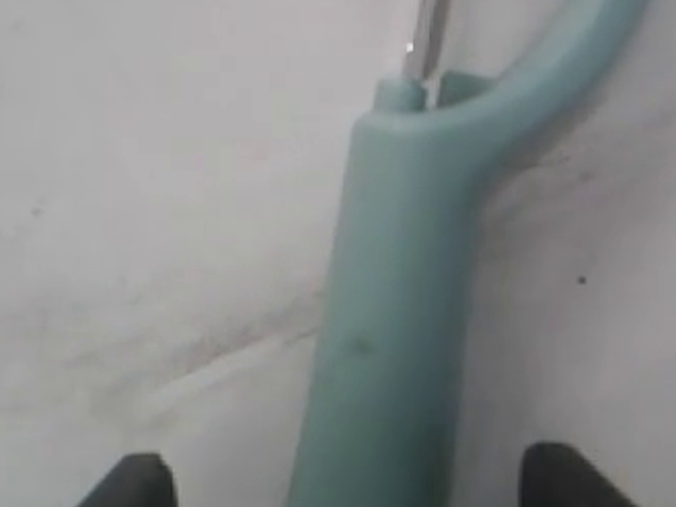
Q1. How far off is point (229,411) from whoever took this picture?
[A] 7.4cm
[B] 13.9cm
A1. B

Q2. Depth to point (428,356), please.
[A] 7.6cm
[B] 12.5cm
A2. B

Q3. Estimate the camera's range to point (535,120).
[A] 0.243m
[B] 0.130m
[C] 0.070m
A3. B

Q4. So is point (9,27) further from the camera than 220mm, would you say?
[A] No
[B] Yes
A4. A

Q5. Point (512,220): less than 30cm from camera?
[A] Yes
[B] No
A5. A

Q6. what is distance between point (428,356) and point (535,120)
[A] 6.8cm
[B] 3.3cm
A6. B

